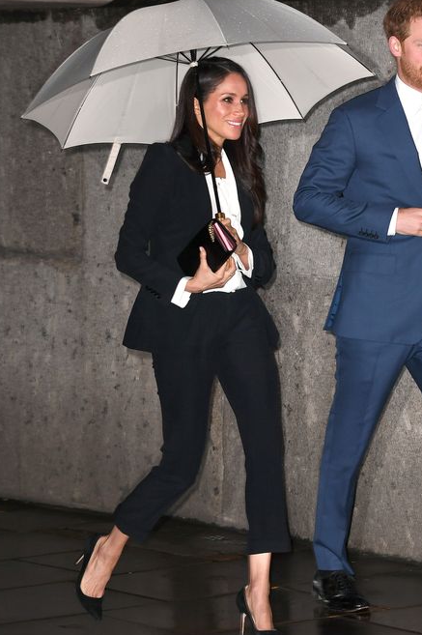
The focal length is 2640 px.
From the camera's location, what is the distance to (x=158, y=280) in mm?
9172

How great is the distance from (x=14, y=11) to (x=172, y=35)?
5.20 meters

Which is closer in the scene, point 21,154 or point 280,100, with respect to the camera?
point 280,100

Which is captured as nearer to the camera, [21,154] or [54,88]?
[54,88]

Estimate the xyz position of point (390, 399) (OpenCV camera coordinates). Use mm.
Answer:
(785, 359, 11547)

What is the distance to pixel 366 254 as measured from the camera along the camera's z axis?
10024mm

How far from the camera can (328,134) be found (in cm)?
1004

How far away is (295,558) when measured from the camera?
462 inches

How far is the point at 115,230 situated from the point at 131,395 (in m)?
0.84

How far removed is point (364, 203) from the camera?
9.96 metres

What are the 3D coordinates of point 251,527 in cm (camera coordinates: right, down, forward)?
(14, 73, 919)

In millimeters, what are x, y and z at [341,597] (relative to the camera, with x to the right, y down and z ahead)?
(495, 1064, 10041)

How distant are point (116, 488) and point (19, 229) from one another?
5.16 ft

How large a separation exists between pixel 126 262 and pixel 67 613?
150cm

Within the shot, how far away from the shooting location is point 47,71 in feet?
44.8

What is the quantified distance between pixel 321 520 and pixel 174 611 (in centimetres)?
71

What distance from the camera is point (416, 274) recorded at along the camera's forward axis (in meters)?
9.95

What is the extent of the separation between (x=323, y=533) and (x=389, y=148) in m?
1.54

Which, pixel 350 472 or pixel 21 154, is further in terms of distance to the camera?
pixel 21 154

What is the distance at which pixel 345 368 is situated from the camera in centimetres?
1019

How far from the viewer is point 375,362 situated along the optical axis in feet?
33.0
